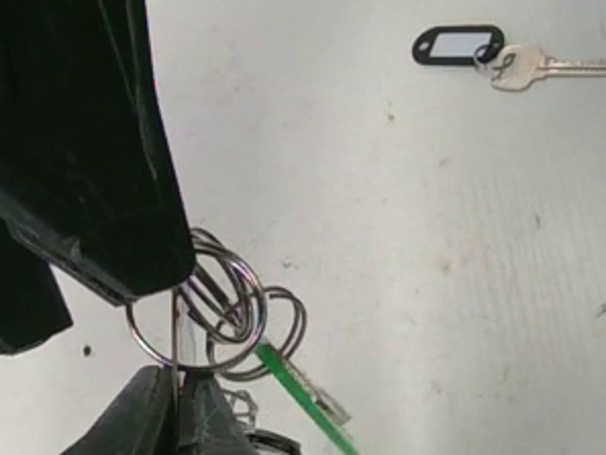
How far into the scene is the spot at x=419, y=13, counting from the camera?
That's 47.9 cm.

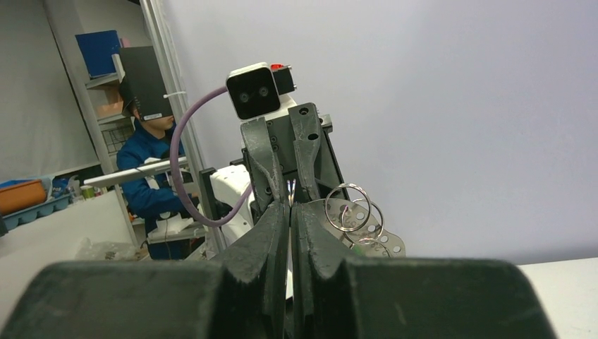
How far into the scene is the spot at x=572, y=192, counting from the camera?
That's 62.3 cm.

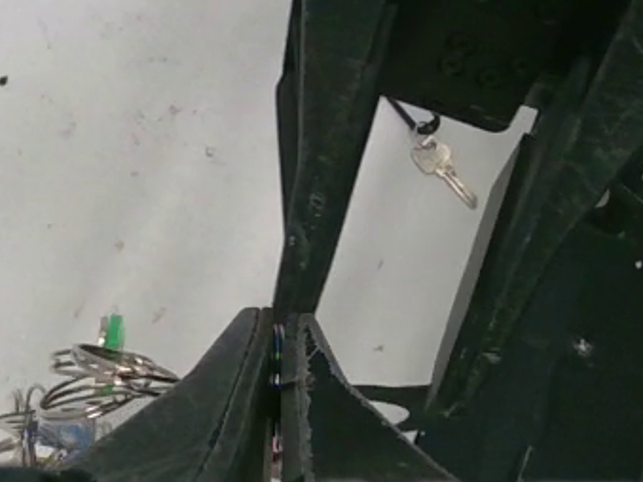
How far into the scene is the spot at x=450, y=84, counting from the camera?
That's 20.1 cm.

